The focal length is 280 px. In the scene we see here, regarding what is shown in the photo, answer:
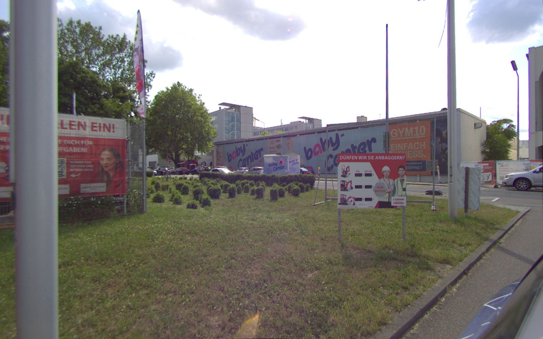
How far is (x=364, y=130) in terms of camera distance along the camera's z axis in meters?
37.5

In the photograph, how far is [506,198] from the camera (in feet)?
44.2

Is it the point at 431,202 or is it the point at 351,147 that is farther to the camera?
the point at 351,147

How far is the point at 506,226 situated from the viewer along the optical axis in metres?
6.66

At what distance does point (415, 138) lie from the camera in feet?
107

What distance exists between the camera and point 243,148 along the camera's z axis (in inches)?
2269

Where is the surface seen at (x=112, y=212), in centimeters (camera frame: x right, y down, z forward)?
(-362, 102, 652)

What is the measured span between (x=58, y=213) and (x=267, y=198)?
7783 mm

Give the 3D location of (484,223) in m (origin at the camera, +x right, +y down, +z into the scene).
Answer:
(5.12, 1.29, 6.64)

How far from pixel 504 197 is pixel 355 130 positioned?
2588 centimetres

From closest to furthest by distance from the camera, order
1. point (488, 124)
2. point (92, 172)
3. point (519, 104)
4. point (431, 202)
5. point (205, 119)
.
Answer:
point (92, 172), point (431, 202), point (519, 104), point (488, 124), point (205, 119)

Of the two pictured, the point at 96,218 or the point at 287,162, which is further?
the point at 287,162

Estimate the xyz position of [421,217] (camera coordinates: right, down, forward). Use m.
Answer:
(4.04, 1.29, 7.37)

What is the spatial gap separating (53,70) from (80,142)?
5350mm

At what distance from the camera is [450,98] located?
23.0 feet

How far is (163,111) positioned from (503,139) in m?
59.3

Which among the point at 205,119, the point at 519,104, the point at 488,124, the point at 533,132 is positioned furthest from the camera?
the point at 205,119

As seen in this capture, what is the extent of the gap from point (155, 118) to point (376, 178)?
6313 cm

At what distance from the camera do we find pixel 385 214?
25.1 feet

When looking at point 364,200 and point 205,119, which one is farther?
point 205,119

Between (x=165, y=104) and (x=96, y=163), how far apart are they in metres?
63.2

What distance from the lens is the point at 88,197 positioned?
6302mm

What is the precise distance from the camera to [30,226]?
538 centimetres
